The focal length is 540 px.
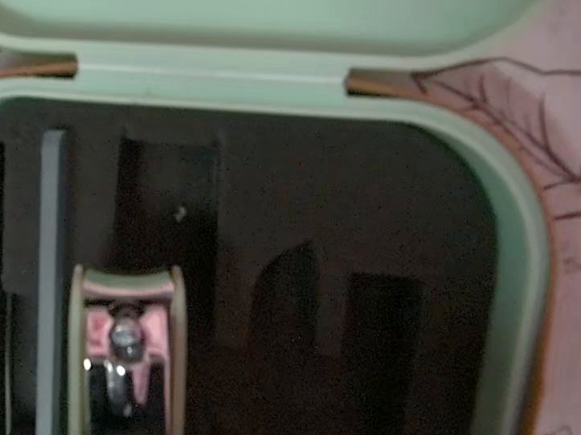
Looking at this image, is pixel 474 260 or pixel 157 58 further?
pixel 474 260

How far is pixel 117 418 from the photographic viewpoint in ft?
0.271

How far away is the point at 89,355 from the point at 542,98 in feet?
0.294

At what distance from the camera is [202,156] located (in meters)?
0.093

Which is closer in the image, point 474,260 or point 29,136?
point 29,136

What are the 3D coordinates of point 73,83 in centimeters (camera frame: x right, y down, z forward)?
(-3.5, -2.0, 8.1)

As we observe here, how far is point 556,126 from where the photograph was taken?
115 millimetres

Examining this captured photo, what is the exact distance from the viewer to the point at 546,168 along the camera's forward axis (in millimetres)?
117

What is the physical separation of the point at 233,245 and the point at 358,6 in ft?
0.147

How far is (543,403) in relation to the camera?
12.8 cm

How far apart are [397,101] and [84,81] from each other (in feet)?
0.168

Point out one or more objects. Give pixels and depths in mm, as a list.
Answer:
- file (53,294): 90 mm
- nail clipper (127,376): 82 mm

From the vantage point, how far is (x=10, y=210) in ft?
0.287

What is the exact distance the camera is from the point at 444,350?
0.109 metres

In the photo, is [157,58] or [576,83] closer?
[157,58]

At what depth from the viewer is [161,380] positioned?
0.084 meters

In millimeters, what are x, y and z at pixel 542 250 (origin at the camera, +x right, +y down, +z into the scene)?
(39, 5, 109)

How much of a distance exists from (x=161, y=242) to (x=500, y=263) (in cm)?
5.8
